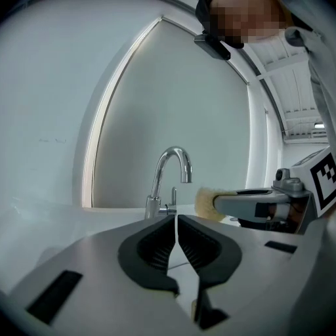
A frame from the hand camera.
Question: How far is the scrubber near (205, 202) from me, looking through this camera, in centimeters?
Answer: 15.1 cm

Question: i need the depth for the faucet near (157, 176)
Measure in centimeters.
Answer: 28.4 cm

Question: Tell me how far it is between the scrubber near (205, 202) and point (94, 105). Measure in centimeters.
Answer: 47.6 cm

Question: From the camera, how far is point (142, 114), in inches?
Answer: 18.2 in

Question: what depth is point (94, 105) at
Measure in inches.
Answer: 11.6 in

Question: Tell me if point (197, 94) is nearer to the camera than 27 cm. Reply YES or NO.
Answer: NO

